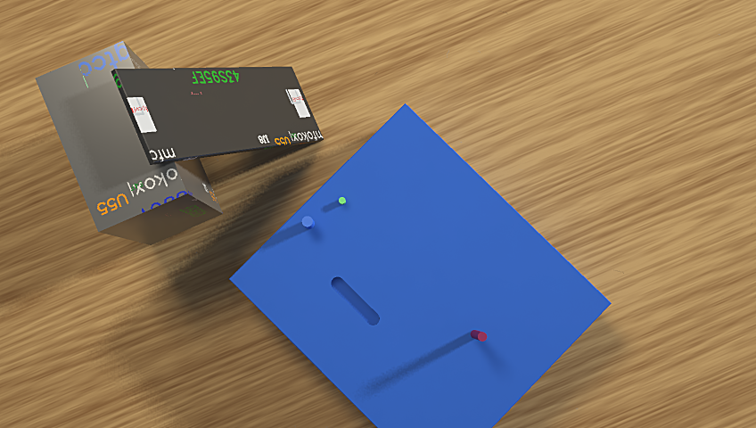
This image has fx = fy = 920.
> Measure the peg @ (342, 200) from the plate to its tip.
0.7 cm
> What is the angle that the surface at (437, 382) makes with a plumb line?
90°
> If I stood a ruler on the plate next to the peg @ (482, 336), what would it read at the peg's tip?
4.2 cm
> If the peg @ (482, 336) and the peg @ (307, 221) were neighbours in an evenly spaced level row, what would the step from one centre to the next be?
12.7 cm
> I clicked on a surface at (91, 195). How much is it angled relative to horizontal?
0°
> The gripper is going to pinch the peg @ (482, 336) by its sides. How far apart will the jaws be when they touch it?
0.6 cm
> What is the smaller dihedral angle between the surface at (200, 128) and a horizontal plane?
56°
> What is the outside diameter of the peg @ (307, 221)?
0.7 cm
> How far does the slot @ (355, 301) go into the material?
0.4 cm
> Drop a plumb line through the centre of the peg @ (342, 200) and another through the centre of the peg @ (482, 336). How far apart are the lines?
12.0 cm
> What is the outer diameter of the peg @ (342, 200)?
0.4 cm
